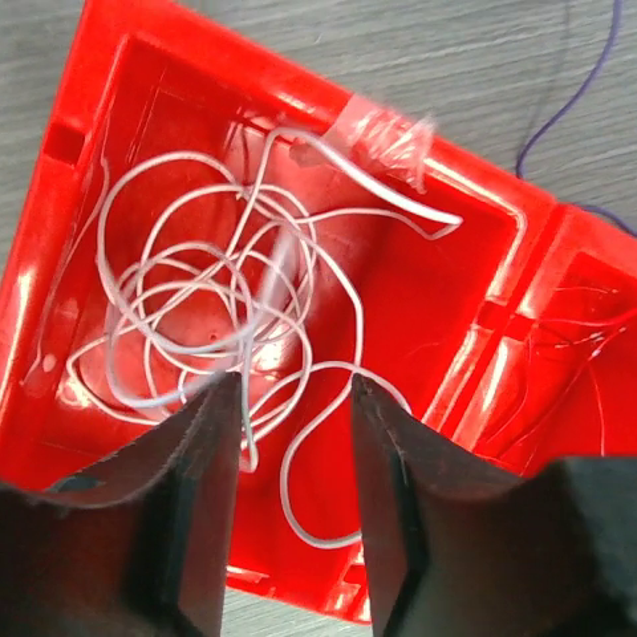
The bright red tray seen at (510,354) sits 14.3cm from the camera.
The TCP must translate sideways to align with the bright red tray seen at (510,354), by 6.0cm right.
